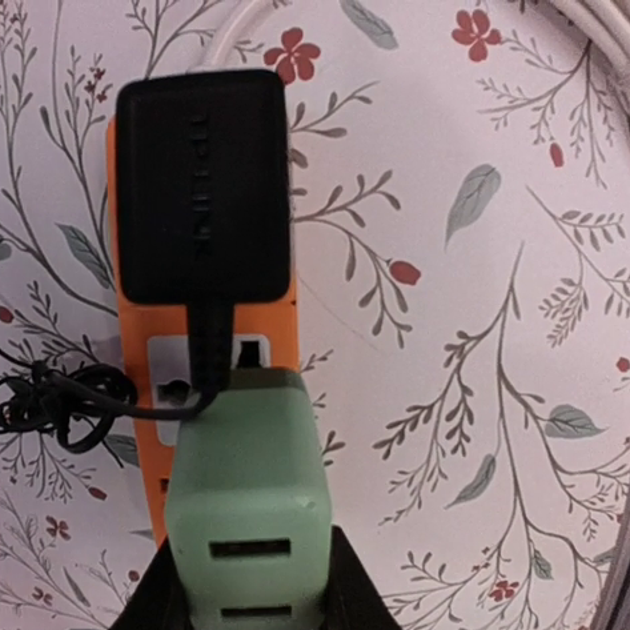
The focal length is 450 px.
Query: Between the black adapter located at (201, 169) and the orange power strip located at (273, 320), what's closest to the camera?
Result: the black adapter
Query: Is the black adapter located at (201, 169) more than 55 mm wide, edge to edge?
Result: nope
